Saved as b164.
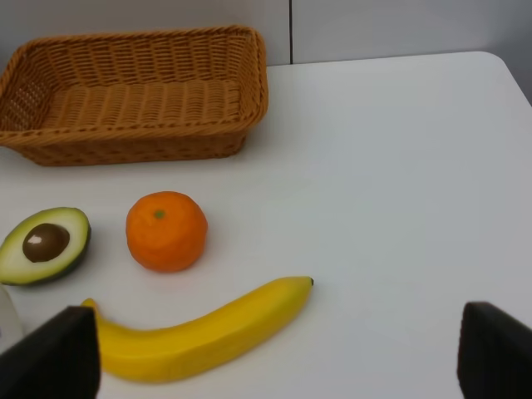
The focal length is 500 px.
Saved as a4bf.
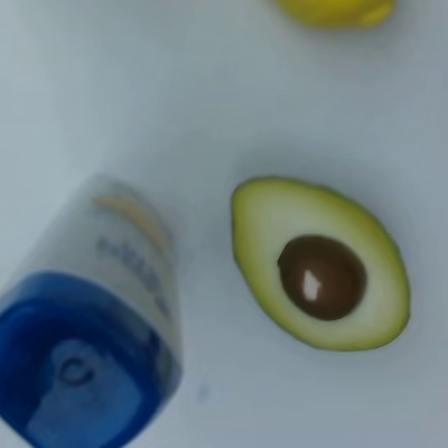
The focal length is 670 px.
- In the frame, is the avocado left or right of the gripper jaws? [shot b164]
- left
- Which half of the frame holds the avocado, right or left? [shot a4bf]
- right
